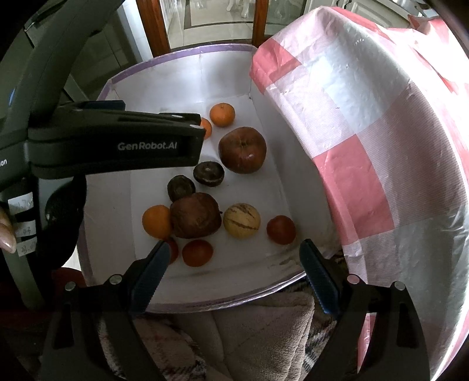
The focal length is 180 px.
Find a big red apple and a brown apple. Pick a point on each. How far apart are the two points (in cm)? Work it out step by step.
Big red apple: at (242, 150), depth ≈ 22.4 cm
Brown apple: at (194, 215), depth ≈ 20.2 cm
Gap across the image ≈ 9.8 cm
Depth gap = 22.4 − 20.2 = 2.2 cm
Straight-line distance = √(gap across the image² + depth gap²) = √(9.8² + 2.2²) = 10.0 cm
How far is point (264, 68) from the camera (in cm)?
10.8
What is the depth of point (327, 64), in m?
0.079
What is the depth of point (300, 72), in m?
0.093
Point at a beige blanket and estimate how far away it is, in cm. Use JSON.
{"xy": [252, 337], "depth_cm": 13.7}
